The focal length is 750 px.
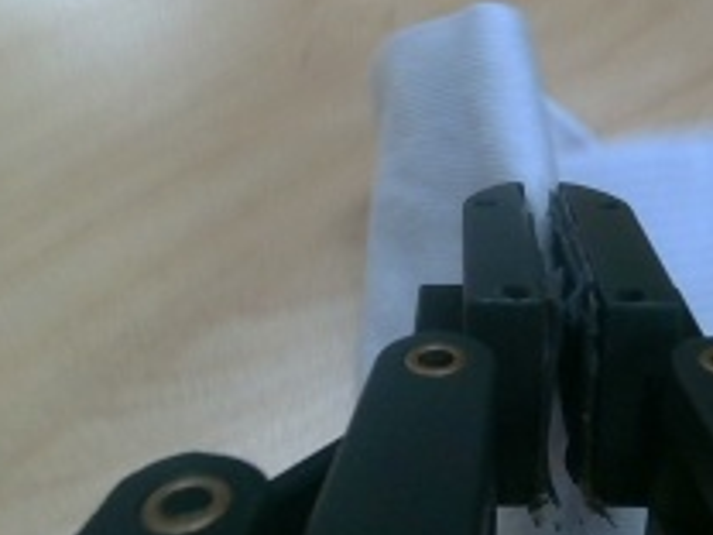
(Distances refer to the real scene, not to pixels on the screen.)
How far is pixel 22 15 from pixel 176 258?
0.088m

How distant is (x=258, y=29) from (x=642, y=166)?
11.2cm

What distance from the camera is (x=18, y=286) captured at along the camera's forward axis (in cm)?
18.2

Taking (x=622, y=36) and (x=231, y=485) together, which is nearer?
(x=231, y=485)

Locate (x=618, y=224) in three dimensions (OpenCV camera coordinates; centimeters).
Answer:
(3.6, -0.6, 9.9)

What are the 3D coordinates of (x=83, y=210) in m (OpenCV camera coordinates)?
(-0.063, -0.013, 0.190)

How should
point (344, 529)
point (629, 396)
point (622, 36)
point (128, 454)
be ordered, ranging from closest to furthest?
1. point (344, 529)
2. point (629, 396)
3. point (128, 454)
4. point (622, 36)

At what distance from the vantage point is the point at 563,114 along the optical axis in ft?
0.649

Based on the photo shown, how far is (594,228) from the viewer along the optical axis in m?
0.098

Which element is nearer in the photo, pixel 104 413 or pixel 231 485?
pixel 231 485

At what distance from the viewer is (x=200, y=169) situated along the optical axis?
0.194 meters

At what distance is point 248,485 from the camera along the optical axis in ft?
0.218

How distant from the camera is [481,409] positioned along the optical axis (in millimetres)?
70

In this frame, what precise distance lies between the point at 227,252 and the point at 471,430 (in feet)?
0.408

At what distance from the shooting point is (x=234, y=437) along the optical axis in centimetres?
16.4

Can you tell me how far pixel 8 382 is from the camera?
0.172 metres
